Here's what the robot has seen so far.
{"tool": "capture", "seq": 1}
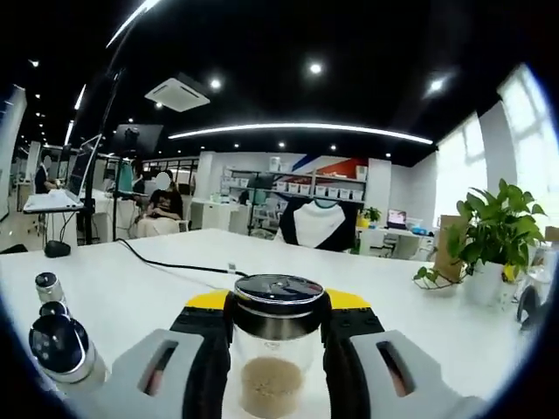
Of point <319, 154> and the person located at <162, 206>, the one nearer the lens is the person located at <162, 206>.
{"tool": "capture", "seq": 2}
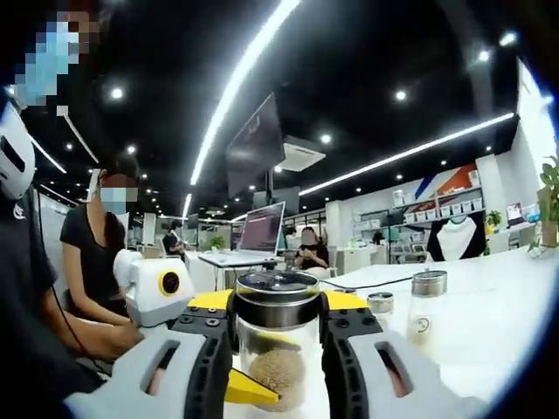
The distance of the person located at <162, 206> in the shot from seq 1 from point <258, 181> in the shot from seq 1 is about 2.10 m.
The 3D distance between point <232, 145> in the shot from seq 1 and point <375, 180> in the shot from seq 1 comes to 4.35 m.
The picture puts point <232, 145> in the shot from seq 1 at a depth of 5.49 m.
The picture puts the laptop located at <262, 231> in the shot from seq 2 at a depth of 0.85 m.
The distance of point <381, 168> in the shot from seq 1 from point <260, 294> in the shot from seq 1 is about 5.23 m.
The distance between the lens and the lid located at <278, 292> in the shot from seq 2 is 0.09 m.
